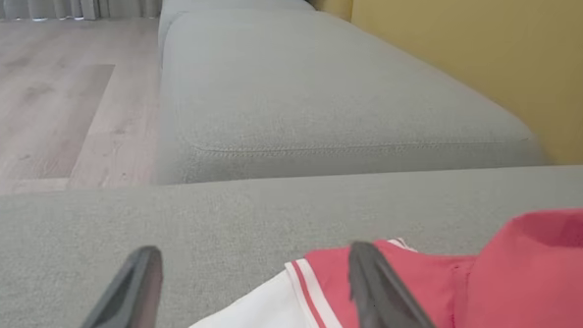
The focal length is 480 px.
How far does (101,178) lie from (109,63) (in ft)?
4.25

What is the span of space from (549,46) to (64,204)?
74.6 centimetres

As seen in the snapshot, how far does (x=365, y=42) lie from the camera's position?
117.7 centimetres

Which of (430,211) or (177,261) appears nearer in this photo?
(177,261)

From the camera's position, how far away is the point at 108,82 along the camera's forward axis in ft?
6.74

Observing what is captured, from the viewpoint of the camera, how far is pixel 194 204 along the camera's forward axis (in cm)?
41.3

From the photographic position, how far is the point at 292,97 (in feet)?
2.41

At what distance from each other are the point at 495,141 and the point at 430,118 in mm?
98

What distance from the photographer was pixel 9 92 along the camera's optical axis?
1859 millimetres

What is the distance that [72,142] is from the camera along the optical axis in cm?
145.1

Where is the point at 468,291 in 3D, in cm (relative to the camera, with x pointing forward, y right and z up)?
(23.9, 8.8, -6.3)

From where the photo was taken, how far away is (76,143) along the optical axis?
1.45 metres

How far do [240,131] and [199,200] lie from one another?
0.816 feet

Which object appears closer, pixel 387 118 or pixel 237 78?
pixel 387 118

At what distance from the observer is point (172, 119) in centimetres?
74.3

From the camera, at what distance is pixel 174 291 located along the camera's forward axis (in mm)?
298

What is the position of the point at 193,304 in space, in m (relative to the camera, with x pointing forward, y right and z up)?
(0.288, -0.061, -0.088)

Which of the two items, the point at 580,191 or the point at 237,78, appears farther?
the point at 237,78

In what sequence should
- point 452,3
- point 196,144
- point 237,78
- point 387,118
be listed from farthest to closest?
1. point 452,3
2. point 237,78
3. point 387,118
4. point 196,144

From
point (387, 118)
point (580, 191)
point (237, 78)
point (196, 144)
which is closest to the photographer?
point (580, 191)

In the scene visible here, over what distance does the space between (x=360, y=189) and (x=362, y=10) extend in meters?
1.24

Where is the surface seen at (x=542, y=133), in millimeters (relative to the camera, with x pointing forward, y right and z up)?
(800, 398, 47)

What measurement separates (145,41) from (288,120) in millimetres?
2405
